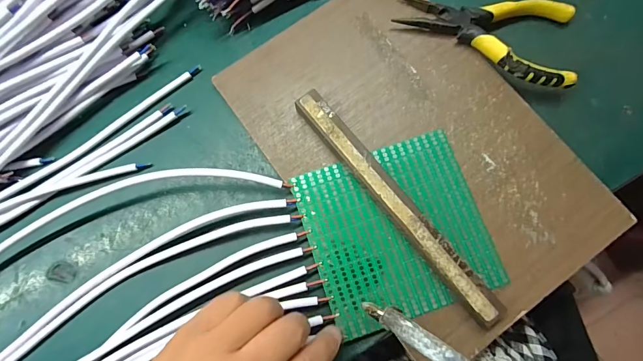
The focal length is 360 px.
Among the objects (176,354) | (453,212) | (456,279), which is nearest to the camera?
(176,354)

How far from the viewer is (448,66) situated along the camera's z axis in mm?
310

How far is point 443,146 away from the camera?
293 millimetres

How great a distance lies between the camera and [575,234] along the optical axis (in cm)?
27.5

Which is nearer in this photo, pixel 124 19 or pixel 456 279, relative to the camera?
pixel 456 279

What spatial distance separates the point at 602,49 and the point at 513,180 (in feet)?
0.502

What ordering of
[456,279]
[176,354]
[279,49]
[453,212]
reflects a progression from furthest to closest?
1. [279,49]
2. [453,212]
3. [456,279]
4. [176,354]

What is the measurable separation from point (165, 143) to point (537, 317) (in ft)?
1.340

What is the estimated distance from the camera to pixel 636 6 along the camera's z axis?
12.68 inches

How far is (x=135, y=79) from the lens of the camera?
0.320 metres

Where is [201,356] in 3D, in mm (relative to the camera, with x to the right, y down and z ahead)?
(-66, 97, 199)

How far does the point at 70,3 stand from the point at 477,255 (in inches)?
14.60

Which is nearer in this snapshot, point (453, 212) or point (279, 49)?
point (453, 212)

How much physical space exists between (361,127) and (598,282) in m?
0.710

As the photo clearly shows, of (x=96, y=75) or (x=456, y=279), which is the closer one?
(x=456, y=279)

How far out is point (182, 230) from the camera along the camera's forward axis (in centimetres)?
28.1

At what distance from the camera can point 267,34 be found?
0.330m

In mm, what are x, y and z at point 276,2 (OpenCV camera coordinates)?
(-41, -164, 333)

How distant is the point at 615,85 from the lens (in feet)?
1.016

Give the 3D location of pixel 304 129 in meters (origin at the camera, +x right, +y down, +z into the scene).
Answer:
(-0.014, -0.042, 0.302)

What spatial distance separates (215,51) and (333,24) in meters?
0.109

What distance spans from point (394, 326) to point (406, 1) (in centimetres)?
26.9

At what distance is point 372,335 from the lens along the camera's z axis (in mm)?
268
